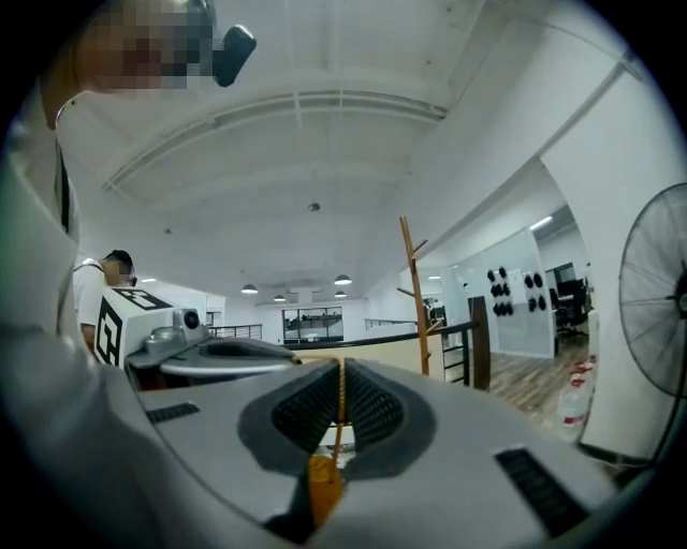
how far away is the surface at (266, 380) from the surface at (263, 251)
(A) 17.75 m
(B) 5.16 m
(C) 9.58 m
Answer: (B) 5.16 m
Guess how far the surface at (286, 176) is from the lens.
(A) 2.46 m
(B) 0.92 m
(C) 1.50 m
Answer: (A) 2.46 m
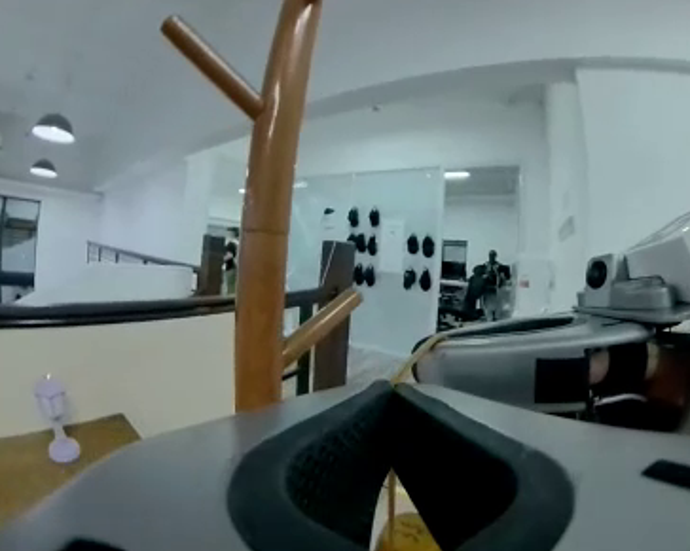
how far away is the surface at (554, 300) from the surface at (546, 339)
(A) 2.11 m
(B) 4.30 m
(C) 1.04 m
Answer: (A) 2.11 m
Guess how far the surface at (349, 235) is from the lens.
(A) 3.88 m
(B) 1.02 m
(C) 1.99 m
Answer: (A) 3.88 m
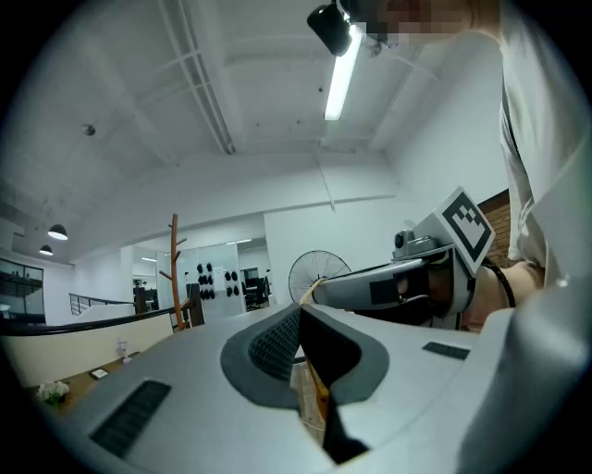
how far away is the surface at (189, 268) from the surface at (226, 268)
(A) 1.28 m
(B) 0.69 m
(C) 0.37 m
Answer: (A) 1.28 m
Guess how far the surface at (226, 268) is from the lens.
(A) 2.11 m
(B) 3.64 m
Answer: (B) 3.64 m
